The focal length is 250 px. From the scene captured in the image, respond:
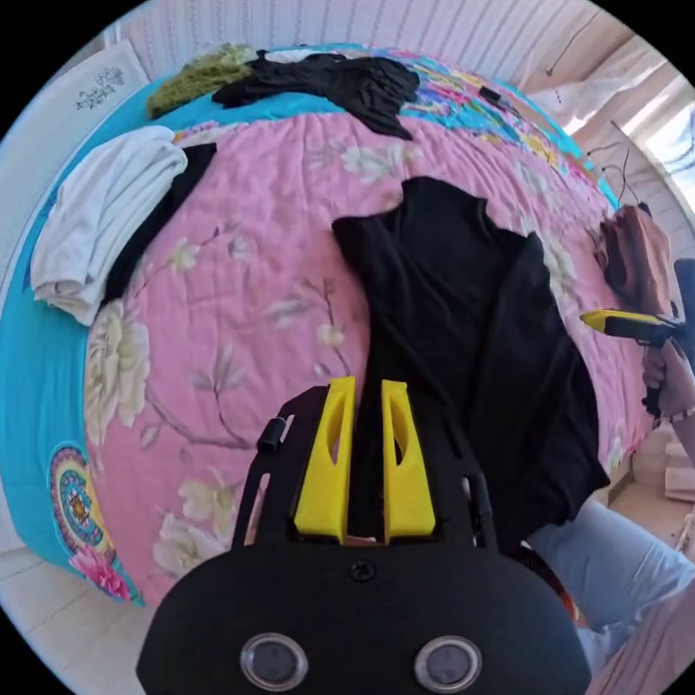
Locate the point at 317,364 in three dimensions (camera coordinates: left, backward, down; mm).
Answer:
(34, -273, 19)

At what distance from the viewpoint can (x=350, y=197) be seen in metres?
0.349

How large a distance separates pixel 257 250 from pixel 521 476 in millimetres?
488

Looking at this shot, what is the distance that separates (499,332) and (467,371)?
0.276 ft

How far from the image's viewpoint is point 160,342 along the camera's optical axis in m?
0.270

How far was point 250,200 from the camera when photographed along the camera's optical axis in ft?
1.086

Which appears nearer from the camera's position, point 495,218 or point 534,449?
point 534,449

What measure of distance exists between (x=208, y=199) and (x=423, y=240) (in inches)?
13.59

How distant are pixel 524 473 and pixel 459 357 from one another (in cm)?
20.3

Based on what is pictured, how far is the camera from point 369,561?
0.042m

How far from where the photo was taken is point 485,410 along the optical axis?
276 mm

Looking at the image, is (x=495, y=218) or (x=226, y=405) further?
(x=495, y=218)

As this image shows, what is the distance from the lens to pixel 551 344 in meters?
0.308

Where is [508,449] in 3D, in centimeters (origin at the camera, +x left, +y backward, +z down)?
(-22.0, -26.9, 13.5)

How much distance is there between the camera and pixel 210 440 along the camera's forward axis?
0.240 meters

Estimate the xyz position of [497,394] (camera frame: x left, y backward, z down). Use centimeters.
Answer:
(-19.9, -28.3, 5.9)

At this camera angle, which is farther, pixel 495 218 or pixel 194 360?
pixel 495 218

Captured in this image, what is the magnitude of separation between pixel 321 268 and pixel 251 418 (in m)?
0.200

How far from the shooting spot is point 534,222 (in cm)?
40.5

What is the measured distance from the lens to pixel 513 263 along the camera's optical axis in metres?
0.340

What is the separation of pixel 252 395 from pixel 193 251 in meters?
0.228
